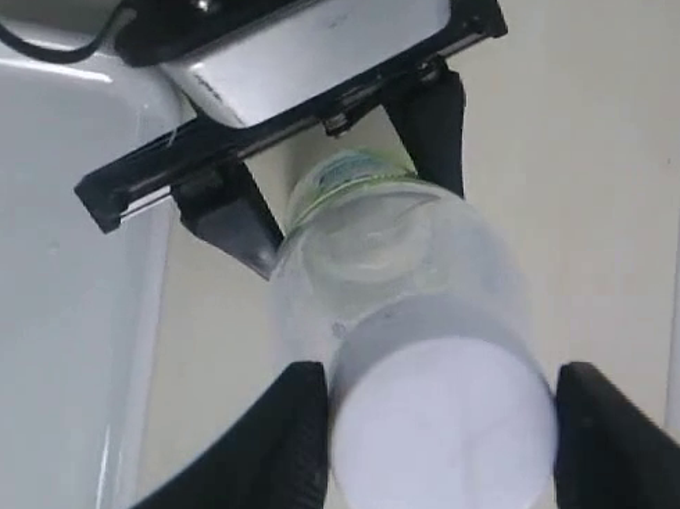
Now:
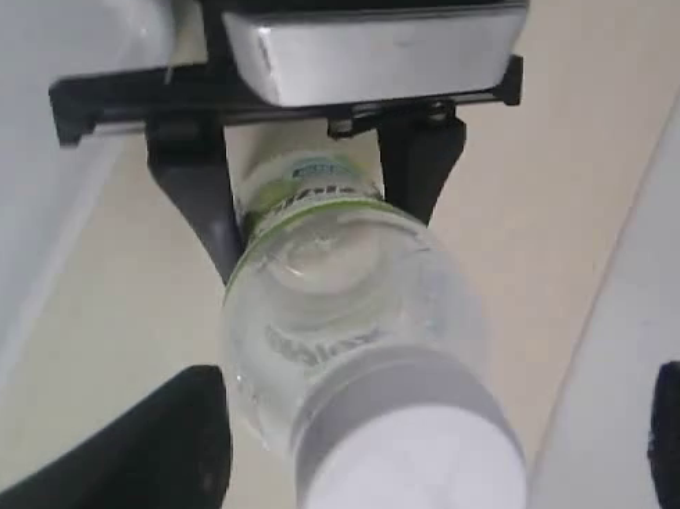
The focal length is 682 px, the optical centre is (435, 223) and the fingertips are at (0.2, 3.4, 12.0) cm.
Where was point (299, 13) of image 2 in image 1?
[224, 35]
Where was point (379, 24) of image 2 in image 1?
[297, 16]
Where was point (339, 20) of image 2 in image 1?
[260, 27]
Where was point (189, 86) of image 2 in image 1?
[191, 140]
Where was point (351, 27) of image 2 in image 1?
[273, 29]
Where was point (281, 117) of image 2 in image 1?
[287, 134]
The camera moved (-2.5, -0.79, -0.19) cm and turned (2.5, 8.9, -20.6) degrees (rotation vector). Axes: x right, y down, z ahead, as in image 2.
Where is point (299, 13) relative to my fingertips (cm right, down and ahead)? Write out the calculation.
Same point in image 1: (224, 35)
Lens distortion: small
Corrected for the turn = (224, 35) rotated by (-2.5, -8.9, 20.6) degrees = (187, -27)
Parallax in x = 187 - 299 = -112 px
Pixels from centre = 187 - 435 = -248 px
Depth = (focal length * move right - pixels from centre * move ahead) / parallax = (682 * (-2.5) - (-248) * (-0.19)) / (-112) = (-1705 - 47.12) / (-112) = -1752.12 / (-112) = 15.6 cm
Right of the camera = (x - centre x) * depth / focal length = (299 - 435) * 15.6 / 682 = -3.1 cm
Down from the camera = (y - centre y) * depth / focal length = (13 - 223) * 15.6 / 682 = -4.8 cm
From the fingertips = (right, down, depth) - fingertips = (-3.1, -4.8, 15.6) - (0.2, 3.4, 12.0) = (-3.3, -8.2, 3.6) cm
Between the fingers? no
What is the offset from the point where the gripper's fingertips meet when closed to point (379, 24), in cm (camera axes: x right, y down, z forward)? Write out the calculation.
Same point in image 1: (297, 16)
Lens distortion: small
Corrected for the turn = (297, 16) rotated by (-2.5, -8.9, 20.6) degrees = (267, -14)
Parallax in x = 267 - 379 = -112 px
Pixels from centre = 267 - 435 = -168 px
Depth = (focal length * move right - pixels from centre * move ahead) / parallax = (682 * (-2.5) - (-168) * (-0.19)) / (-112) = (-1705 - 31.92) / (-112) = -1736.92 / (-112) = 15.5 cm
Right of the camera = (x - centre x) * depth / focal length = (379 - 435) * 15.5 / 682 = -1.3 cm
Down from the camera = (y - centre y) * depth / focal length = (24 - 223) * 15.5 / 682 = -4.5 cm
From the fingertips = (right, down, depth) - fingertips = (-1.3, -4.5, 15.5) - (0.2, 3.4, 12.0) = (-1.5, -7.9, 3.5) cm
Between the fingers? no
